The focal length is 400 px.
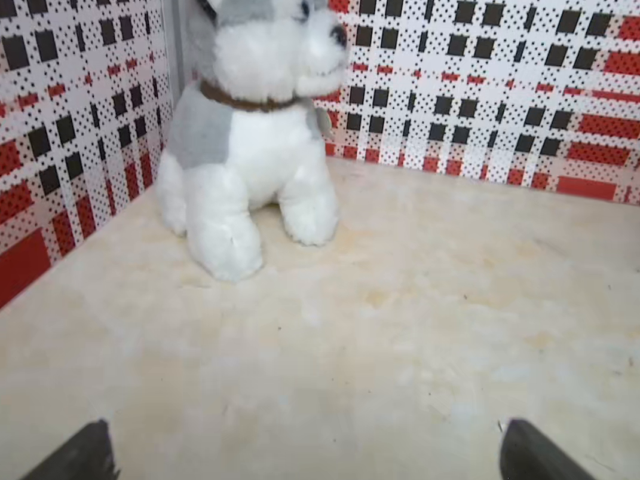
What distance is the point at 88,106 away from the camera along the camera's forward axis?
14.86 inches

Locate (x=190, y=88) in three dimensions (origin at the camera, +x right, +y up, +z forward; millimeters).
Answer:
(-99, 109, 299)

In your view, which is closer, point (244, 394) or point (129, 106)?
point (244, 394)

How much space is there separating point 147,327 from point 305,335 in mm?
105

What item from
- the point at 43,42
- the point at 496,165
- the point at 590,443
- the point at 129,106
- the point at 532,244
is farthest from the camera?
the point at 496,165

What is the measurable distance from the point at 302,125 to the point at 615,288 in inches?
11.29

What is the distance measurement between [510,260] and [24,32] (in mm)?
438

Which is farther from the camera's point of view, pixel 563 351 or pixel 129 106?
pixel 129 106

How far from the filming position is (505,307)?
0.315 m

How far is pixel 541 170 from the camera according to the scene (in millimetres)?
533

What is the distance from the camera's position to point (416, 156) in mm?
550

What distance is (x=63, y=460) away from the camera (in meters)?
0.079

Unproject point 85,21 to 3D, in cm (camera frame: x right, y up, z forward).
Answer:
(-21.6, 18.9, 35.2)

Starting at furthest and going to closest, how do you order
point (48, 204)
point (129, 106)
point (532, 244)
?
point (129, 106), point (532, 244), point (48, 204)

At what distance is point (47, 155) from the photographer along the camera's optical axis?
342 millimetres

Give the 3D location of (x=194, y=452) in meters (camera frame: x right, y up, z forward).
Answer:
(-0.064, -0.100, 0.207)

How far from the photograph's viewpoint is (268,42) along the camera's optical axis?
250 mm

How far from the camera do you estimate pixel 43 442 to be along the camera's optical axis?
0.204 metres

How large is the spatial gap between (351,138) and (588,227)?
0.949ft

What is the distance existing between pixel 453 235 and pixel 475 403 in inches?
6.95

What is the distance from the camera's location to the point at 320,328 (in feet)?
0.923

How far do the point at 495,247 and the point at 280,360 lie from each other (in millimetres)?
231

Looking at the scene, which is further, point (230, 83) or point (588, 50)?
point (588, 50)
